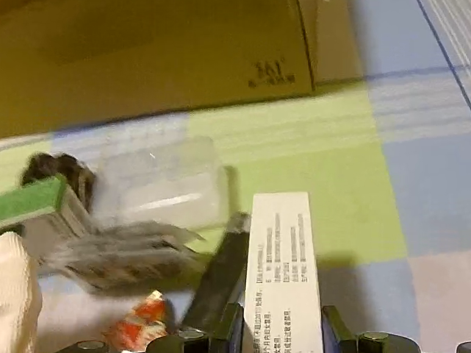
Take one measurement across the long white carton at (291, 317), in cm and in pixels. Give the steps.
Physical size ≈ 2.2 cm
Endpoints: (244, 317), (321, 317)
Size in pixels = 321 - 244 = 77 px
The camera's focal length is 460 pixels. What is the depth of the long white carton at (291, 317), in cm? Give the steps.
Distance from the camera = focal length · physical size / size in pixels = 460 · 2.2 / 77 = 13.1 cm
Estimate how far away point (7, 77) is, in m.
0.343
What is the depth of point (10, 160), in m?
0.386
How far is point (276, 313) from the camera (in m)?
0.129
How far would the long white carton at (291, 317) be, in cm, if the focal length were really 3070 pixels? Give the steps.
Distance from the camera = focal length · physical size / size in pixels = 3070 · 2.2 / 77 = 87.7 cm
